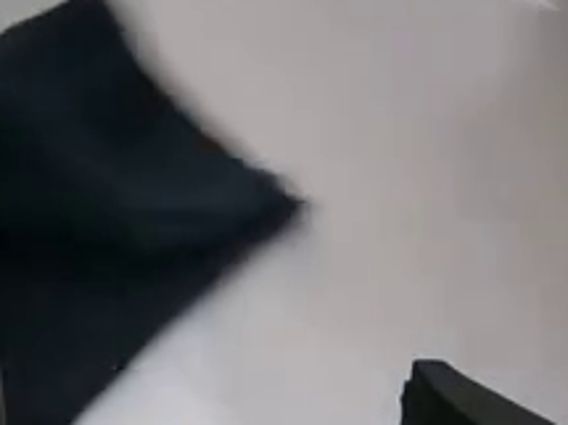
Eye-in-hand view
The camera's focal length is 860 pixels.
[request] How far is the point at (x=260, y=104) from where the picture was taken?
[reply] 53.2 cm, roughly.
[request] Is the point at (x=188, y=402) less than 79 cm from the camera?
[reply] Yes
[request] So how far away from us is the point at (x=564, y=27) in this picture?
[reply] Its depth is about 64.6 cm.
[request] From the viewpoint of this shot, is the point at (x=368, y=17) under 200 cm away?
[reply] Yes
[request] From this vantage point, how far off is the point at (x=33, y=378)?
[reply] Roughly 36.8 cm from the viewpoint.
[request] how far away is the point at (x=173, y=207) from the camera in this shot
[reply] Roughly 43.4 cm from the viewpoint.
[request] camera to the point at (x=426, y=112) distance pls
[reply] I'd estimate 56.0 cm.
[request] From the point at (x=426, y=112), how far is the point at (x=368, y=17)?
[reply] Roughly 9.1 cm in a straight line.
